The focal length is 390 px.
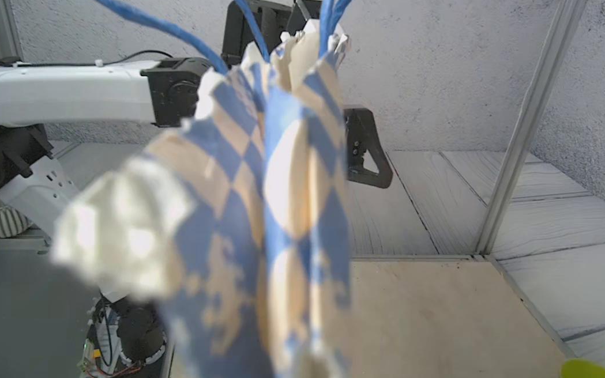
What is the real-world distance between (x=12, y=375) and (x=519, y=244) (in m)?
0.947

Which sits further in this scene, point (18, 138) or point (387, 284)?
point (387, 284)

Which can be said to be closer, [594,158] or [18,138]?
[18,138]

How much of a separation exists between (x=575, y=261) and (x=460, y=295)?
21.3 cm

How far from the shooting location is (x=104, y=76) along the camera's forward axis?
1.282 feet

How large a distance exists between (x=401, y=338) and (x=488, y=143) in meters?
0.442

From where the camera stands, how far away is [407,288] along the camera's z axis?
0.798m

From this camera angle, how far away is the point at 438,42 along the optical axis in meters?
0.736

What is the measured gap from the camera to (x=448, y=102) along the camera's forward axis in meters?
0.798

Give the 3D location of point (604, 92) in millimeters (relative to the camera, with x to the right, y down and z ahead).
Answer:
(524, -156, 677)

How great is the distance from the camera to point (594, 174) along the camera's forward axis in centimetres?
69.7

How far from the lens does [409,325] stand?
0.715 metres

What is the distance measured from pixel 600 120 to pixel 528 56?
6.78 inches

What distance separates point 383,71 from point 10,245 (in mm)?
815

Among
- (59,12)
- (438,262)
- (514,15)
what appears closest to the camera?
(59,12)

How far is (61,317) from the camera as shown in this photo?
65.0 centimetres

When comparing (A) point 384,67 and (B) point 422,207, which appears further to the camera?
(B) point 422,207

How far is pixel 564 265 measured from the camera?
0.742m

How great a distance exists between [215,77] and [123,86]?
1.162ft

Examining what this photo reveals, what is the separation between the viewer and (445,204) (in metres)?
0.888

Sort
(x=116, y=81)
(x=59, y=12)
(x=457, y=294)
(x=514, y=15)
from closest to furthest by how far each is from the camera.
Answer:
(x=116, y=81) → (x=59, y=12) → (x=514, y=15) → (x=457, y=294)

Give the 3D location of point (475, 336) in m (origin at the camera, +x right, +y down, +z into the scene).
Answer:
(0.315, 0.250, 0.707)

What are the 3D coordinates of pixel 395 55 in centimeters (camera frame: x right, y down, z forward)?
(17.8, -23.7, 73.9)
